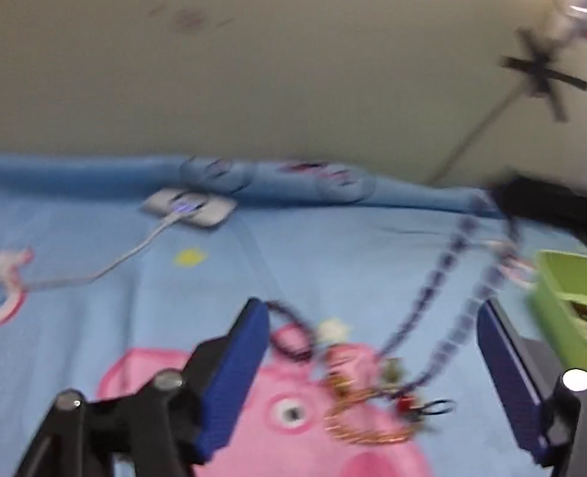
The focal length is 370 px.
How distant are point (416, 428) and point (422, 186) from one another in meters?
0.380

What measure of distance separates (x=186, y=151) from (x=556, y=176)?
2.118ft

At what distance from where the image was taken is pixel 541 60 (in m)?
0.427

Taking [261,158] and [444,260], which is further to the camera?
[261,158]

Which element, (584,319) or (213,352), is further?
(584,319)

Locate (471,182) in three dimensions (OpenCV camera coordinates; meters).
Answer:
(0.282, -0.089, 0.542)

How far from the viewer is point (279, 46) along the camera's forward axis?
38.1 centimetres

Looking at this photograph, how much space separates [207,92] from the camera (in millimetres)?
398

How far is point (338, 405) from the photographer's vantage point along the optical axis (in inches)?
9.96

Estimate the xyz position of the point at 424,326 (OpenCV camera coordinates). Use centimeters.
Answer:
(12.0, 8.4, 32.9)

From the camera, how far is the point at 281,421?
0.781ft

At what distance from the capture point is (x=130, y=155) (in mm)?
420

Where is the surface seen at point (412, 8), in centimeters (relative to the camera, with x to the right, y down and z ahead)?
(13.1, -27.7, 37.1)

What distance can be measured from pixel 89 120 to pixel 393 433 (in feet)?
1.451

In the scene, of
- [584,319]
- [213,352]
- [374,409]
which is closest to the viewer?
[213,352]

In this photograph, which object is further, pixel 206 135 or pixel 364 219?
pixel 364 219

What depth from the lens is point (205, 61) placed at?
0.376 m

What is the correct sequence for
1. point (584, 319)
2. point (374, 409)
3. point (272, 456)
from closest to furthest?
point (272, 456) → point (374, 409) → point (584, 319)

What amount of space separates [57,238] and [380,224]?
38.6 cm

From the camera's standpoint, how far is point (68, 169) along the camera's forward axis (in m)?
0.392

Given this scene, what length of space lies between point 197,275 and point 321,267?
0.410 ft

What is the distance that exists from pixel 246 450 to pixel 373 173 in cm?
39.3

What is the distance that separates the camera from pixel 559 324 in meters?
0.300
